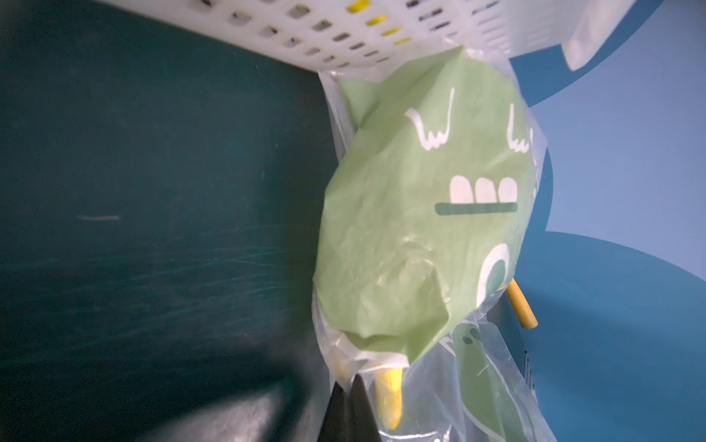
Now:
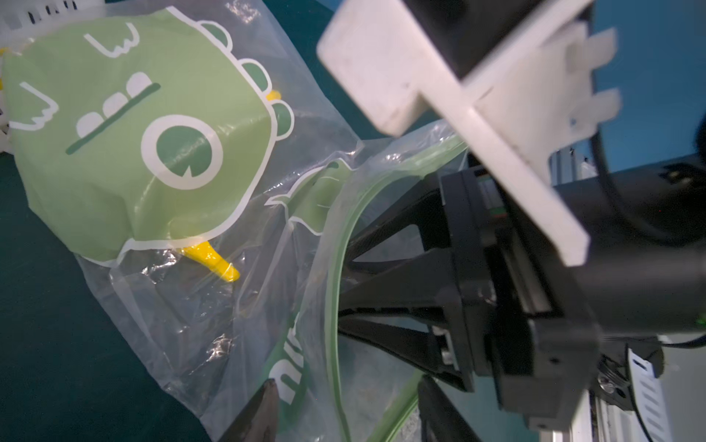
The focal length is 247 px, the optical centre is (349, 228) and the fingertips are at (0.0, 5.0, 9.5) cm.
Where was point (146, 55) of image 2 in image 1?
[522, 168]
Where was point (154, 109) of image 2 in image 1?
[505, 232]
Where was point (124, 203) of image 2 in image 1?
[440, 321]
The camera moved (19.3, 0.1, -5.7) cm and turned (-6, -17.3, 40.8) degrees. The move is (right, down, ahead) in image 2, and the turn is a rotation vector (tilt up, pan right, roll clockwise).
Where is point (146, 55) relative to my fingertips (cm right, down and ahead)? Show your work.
Match in image 1: (522, 168)
Lens distortion: small
Corrected for the turn = (522, 168) rotated by (6, 17.3, -40.8) degrees = (543, -46)
Disparity in x = 543 - 146 = 397 px
Pixels from centre = 543 - 349 = 194 px
Depth = (focal length * move right - pixels from centre * move ahead) / disparity = (247 * 19.3 - 194 * (-5.7)) / 397 = (4767.1 - (-1105.8)) / 397 = 5872.9 / 397 = 14.8 cm
Right of the camera ~ -12.2 cm
Down from the camera ~ -9.7 cm
From the fingertips = (right, down, depth) - fingertips = (-12.2, -9.7, 14.8) - (0.0, 5.0, 9.5) = (-12.2, -14.7, 5.3) cm
Between the fingers? no
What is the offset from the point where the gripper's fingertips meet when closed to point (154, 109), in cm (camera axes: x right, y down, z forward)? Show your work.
Match in image 1: (505, 232)
Lens distortion: small
Corrected for the turn = (505, 232) rotated by (6, 17.3, -40.8) degrees = (577, 39)
Disparity in x = 577 - 154 = 423 px
Pixels from centre = 577 - 349 = 228 px
Depth = (focal length * move right - pixels from centre * move ahead) / disparity = (247 * 19.3 - 228 * (-5.7)) / 423 = (4767.1 - (-1299.6)) / 423 = 6066.7 / 423 = 14.3 cm
Right of the camera ~ -11.3 cm
Down from the camera ~ -6.5 cm
From the fingertips = (right, down, depth) - fingertips = (-11.3, -6.5, 14.3) - (0.0, 5.0, 9.5) = (-11.3, -11.5, 4.8) cm
Between the fingers? no
